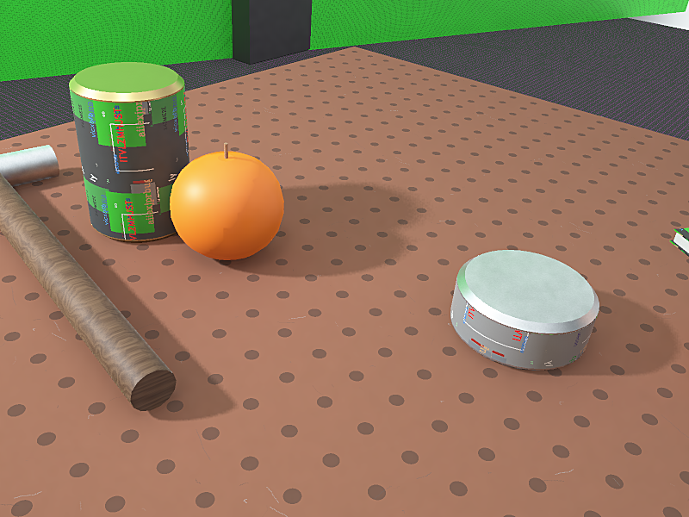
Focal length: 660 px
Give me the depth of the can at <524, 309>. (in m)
0.374 metres
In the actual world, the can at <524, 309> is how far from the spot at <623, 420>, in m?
0.078 metres
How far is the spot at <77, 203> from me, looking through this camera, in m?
0.512 metres
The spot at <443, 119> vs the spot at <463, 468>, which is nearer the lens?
The spot at <463, 468>
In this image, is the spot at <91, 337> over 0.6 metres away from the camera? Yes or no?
No
